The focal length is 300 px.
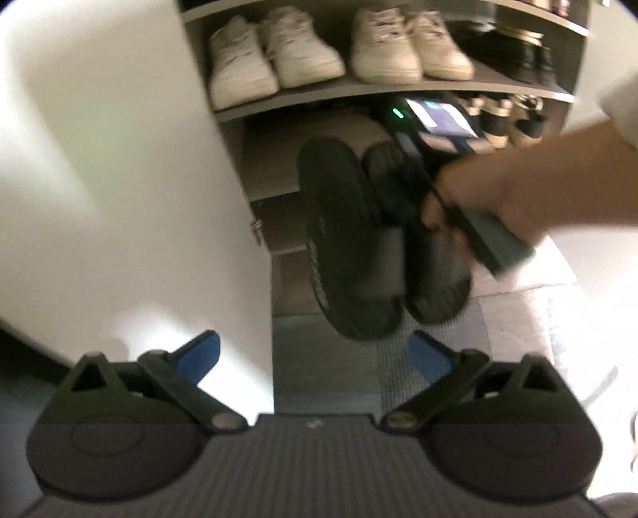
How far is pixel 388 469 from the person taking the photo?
44 mm

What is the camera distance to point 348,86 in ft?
1.281

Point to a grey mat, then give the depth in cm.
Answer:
[326, 358], 75.0 cm

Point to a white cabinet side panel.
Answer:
(120, 178)

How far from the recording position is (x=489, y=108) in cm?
47.0

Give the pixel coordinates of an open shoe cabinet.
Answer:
(379, 96)

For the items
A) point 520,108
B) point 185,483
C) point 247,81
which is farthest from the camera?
point 520,108

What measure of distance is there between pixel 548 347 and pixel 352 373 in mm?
586

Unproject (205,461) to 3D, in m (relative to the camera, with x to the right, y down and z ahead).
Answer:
(-0.022, 0.038, 0.045)

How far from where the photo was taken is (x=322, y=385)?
2.337ft

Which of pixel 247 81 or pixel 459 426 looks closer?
pixel 459 426

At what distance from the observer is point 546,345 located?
2.144ft

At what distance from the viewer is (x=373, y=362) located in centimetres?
72.7

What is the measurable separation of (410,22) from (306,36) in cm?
18.4

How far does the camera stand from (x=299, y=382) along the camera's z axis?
72.3 centimetres

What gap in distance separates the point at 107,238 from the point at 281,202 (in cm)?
59.0

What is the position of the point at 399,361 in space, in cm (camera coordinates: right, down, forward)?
(20.8, 24.5, 71.6)

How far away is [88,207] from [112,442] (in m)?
0.172

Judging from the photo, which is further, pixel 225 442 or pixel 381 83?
pixel 381 83

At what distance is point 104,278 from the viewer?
166 mm
